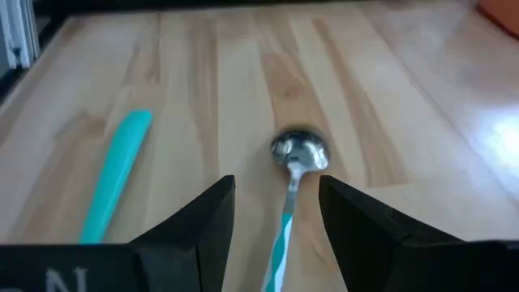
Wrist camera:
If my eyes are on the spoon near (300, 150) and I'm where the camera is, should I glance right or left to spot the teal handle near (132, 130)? left
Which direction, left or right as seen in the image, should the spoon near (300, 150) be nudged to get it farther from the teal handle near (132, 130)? right
